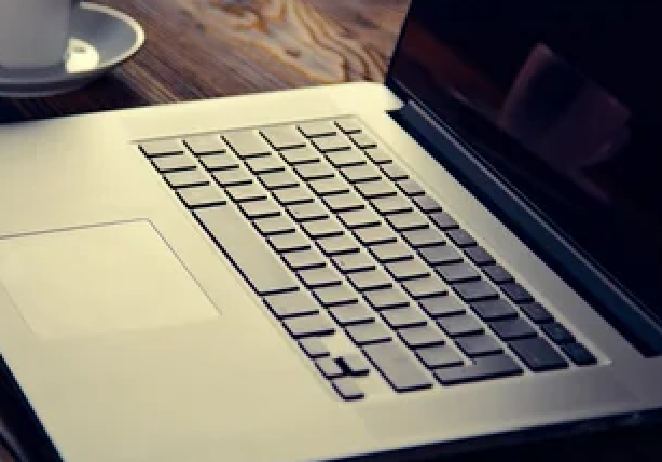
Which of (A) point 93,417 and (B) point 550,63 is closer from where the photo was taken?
(A) point 93,417

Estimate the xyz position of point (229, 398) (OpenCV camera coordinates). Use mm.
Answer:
(-44, 73, 757)

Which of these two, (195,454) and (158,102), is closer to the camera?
(195,454)

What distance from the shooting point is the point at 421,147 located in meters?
1.01

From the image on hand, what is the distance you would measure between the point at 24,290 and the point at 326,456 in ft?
0.63

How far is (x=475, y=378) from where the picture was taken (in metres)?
0.78

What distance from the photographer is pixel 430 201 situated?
0.95m

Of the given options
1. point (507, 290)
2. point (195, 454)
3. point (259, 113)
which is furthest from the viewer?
point (259, 113)

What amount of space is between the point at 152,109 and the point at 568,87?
10.4 inches

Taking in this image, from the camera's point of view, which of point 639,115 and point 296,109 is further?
point 296,109

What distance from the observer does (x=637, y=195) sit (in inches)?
34.0

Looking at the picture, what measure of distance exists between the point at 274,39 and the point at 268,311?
409 millimetres

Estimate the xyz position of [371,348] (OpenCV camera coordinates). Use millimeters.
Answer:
(19, 54, 798)

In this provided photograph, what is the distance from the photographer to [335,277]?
86 cm

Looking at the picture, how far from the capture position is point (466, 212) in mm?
936

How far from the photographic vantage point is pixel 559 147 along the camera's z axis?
3.06ft

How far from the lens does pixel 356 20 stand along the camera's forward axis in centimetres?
125

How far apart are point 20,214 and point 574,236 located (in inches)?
11.5

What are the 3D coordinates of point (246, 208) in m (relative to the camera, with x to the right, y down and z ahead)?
(-0.05, -0.01, 0.93)

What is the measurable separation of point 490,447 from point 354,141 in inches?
11.6

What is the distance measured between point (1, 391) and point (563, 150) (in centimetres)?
33

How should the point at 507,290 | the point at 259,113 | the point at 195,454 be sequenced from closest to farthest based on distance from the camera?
1. the point at 195,454
2. the point at 507,290
3. the point at 259,113

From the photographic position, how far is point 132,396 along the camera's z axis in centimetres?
75
